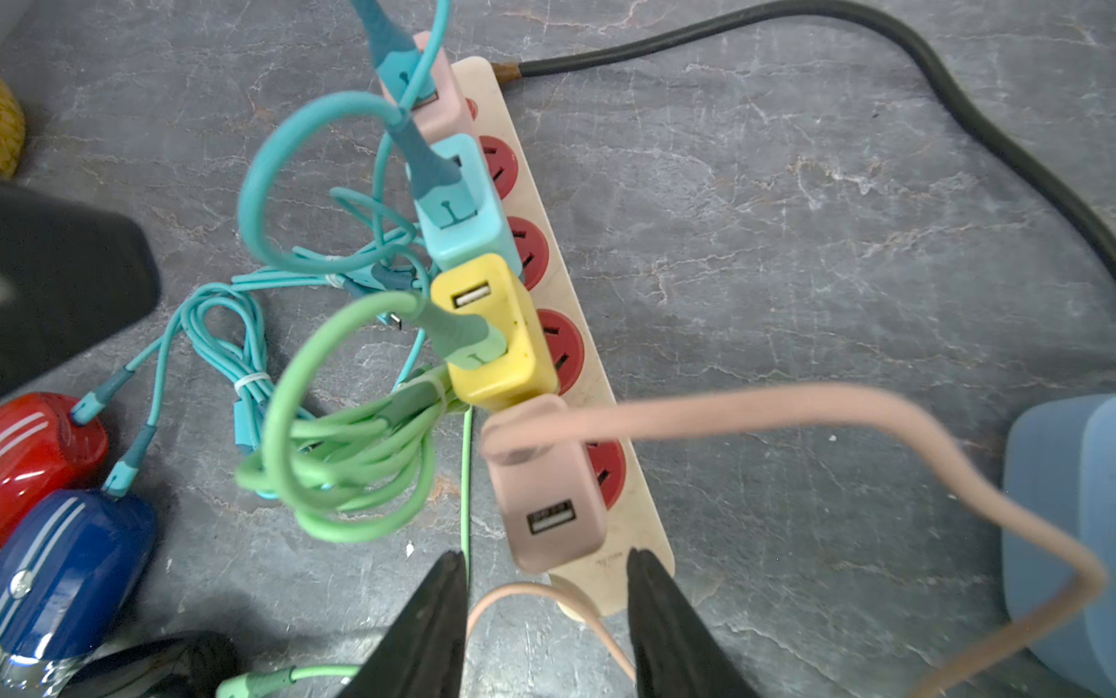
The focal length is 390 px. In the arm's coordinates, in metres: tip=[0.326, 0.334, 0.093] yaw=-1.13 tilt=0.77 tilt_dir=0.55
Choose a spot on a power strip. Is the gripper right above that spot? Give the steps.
Power strip: pixel (594, 577)
Where the gripper would land: (549, 567)
Gap right in the picture ≈ 0.011 m
Gap up in the picture ≈ -0.013 m
Picture right, in the arm's axes = (cos(yaw), sin(yaw)) = (cos(-1.13), sin(-1.13)) = (0.427, -0.904)
Picture up, in the arm's axes = (-sin(yaw), cos(yaw)) = (0.904, 0.427)
Move = gap right * picture right + gap up * picture up = 0.011 * (0.427, -0.904) + (-0.013) * (0.904, 0.427) = (-0.007, -0.015) m
Goal = tip + move = (0.326, 0.334) + (-0.007, -0.015) = (0.319, 0.319) m
Distance to move = sqrt((-0.007)^2 + (-0.015)^2) = 0.017 m
Lined up (within 0.02 m)? 0.017 < 0.02, so yes
